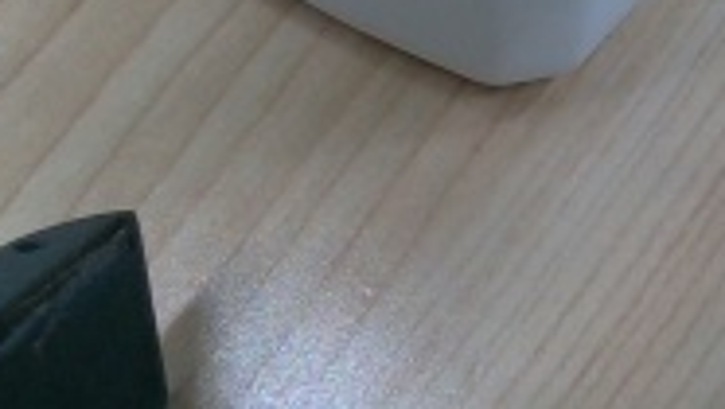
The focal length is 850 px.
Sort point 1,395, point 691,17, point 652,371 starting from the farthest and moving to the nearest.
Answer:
point 691,17 > point 652,371 > point 1,395

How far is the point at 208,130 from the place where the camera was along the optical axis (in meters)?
0.122

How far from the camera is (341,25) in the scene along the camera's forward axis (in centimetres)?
12.7

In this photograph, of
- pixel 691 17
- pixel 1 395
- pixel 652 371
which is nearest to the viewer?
pixel 1 395

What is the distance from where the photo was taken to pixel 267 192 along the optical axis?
11.7 cm

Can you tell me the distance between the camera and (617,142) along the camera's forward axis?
0.369 feet

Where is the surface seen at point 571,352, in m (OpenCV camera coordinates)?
(0.026, 0.018, 0.101)

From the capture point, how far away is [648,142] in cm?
11.2

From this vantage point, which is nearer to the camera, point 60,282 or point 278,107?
point 60,282

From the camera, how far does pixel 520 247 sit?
0.108 meters

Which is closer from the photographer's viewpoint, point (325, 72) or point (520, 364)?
point (520, 364)

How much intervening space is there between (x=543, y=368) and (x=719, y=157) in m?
0.038

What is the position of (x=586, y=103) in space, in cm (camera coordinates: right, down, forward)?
(3.1, -1.4, 11.6)

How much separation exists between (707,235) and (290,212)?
0.055 m

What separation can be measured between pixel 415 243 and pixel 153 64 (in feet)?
0.153

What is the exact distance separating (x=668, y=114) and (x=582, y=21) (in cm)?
3.0

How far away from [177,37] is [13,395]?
71 millimetres

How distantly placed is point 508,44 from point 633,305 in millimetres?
36

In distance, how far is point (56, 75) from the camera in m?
0.129

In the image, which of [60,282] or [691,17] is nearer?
[60,282]

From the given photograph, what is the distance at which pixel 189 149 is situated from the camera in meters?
0.121

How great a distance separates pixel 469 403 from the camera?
100 mm

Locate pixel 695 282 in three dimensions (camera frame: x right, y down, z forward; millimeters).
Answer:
(42, 10, 102)
